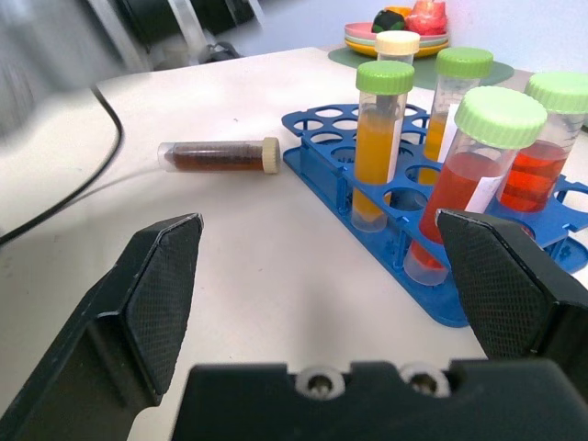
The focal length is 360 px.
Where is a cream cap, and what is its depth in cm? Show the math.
Location: (270, 155)
Opposite edges: (271, 137), (271, 173)
Size in the image = 173 - 137 = 36 px
Physical size ≈ 3.4 cm
Distance = focal length · physical size / size in the image = 360 · 3.4 / 36 = 34.0 cm
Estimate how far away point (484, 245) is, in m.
0.078
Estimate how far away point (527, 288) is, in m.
0.065
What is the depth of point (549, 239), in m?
0.201
